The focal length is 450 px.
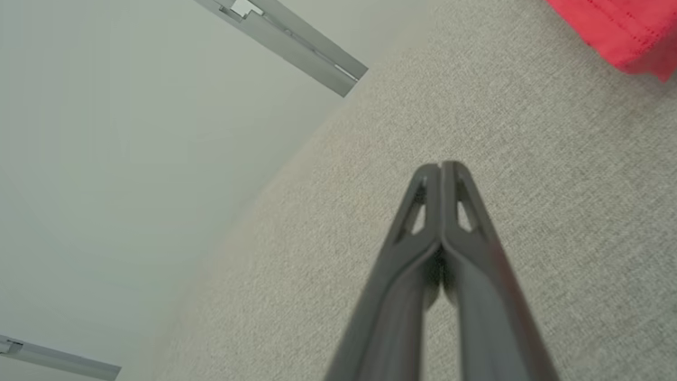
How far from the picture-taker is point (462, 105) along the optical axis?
256 mm

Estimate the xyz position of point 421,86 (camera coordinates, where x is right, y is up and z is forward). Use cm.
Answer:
(5.8, 7.4, 30.8)

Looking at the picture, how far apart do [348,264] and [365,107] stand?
0.476 ft

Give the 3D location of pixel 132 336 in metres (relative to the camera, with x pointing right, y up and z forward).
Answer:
(-0.413, -0.292, 1.021)

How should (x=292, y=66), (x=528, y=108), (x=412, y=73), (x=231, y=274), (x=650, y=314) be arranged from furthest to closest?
(x=292, y=66)
(x=231, y=274)
(x=412, y=73)
(x=528, y=108)
(x=650, y=314)

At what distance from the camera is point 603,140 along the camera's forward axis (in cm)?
16.8

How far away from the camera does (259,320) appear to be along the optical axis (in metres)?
0.364

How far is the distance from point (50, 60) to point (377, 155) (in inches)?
22.65

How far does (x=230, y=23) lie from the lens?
2.166 feet

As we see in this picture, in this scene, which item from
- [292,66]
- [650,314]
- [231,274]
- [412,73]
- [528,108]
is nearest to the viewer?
[650,314]

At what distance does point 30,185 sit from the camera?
78.7 centimetres

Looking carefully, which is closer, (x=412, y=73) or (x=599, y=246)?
(x=599, y=246)

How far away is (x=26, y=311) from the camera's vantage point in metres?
0.943

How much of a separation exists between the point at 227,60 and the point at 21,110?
29.9 centimetres

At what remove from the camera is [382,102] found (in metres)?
0.349

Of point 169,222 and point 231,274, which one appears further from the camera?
point 169,222

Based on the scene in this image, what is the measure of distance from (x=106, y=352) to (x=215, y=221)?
1.336 ft

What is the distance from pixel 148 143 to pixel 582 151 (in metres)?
0.718

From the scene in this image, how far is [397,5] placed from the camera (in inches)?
25.99

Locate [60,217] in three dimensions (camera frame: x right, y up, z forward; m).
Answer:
(-0.454, -0.040, 0.828)

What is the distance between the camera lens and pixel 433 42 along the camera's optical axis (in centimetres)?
32.4

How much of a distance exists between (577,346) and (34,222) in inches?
35.11

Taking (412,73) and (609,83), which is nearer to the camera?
(609,83)
